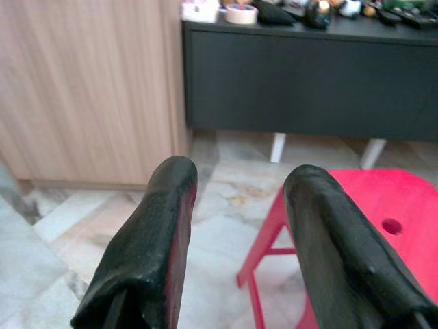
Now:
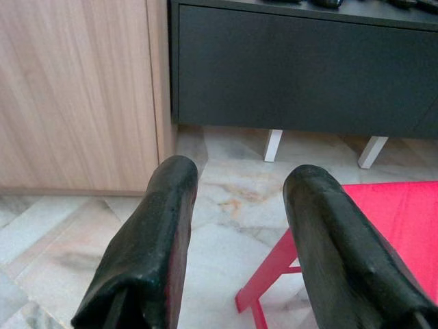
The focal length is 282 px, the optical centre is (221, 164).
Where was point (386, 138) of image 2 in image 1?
[384, 141]
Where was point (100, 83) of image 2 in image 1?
[127, 95]
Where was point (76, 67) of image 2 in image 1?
[109, 83]
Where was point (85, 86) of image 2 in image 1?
[116, 97]
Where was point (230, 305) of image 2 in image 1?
[231, 281]
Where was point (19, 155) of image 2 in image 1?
[63, 153]
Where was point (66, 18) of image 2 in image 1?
[103, 46]
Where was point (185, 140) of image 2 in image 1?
[199, 143]
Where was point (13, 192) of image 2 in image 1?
[56, 184]
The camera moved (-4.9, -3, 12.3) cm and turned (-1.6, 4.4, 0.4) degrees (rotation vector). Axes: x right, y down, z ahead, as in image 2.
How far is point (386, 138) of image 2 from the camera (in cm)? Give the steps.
Match in image 1: (384, 141)
Lens distortion: small
With the camera's turn undone = (384, 141) rotated by (1.6, -4.4, -0.4) degrees = (356, 133)
Disparity in x = 356 - 386 = -30 px
Pixels from centre = 356 - 221 = 135 px
Depth = (focal length · move right - pixels from centre · move ahead) / disparity = (282 · (-4.9) - 135 · 12.3) / (-30) = (-1381.8 - 1660.5) / (-30) = -3042.3 / (-30) = 101.4 cm
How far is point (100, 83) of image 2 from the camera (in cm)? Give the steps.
Match in image 1: (127, 95)
Lens distortion: small
With the camera's turn undone = (127, 95) rotated by (1.6, -4.4, -0.4) degrees = (101, 85)
Disparity in y = 85 - 83 = 2 px, too small to triangulate
Depth ≈ 56.7 cm
